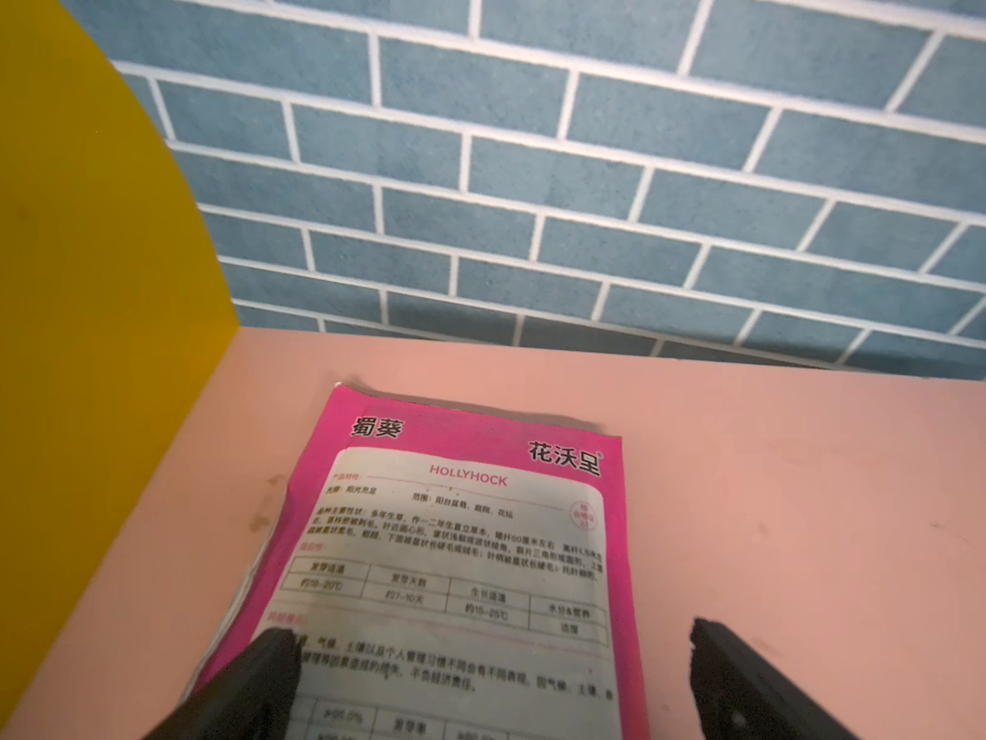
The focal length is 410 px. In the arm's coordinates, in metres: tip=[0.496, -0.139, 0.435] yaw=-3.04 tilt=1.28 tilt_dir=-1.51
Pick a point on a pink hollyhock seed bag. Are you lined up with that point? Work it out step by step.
Pink hollyhock seed bag: at (464, 563)
Where the gripper would land if lowered straight down: (484, 651)
Error right in the picture ≈ -0.006 m
Error up in the picture ≈ 0.022 m
Picture right, in the arm's axes = (cos(yaw), sin(yaw)) = (cos(-3.04), sin(-3.04)) = (-0.995, -0.101)
Picture up, in the arm's axes = (-sin(yaw), cos(yaw)) = (0.101, -0.995)
Move = error right · picture right + error up · picture up = -0.006 · (-0.995, -0.101) + 0.022 · (0.101, -0.995) = (0.008, -0.021) m
New position = tip + move = (0.496, -0.139) + (0.008, -0.021) = (0.504, -0.160) m
Distance to move = √(0.008² + (-0.021)²) = 0.022 m
Lined up (within 0.02 m)? 0.022 ≥ 0.02, so no
